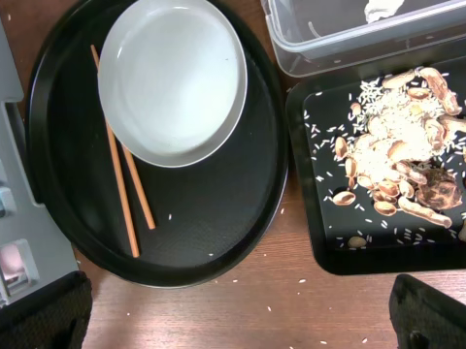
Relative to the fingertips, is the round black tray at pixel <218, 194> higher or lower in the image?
higher
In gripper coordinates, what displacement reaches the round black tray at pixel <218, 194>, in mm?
25 mm left; 103 mm down; 252 mm forward
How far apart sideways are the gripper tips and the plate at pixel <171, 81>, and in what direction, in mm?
81 mm left
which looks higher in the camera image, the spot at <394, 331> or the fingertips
the fingertips
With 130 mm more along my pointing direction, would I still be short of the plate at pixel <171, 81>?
yes
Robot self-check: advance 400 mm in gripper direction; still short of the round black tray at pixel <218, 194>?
no
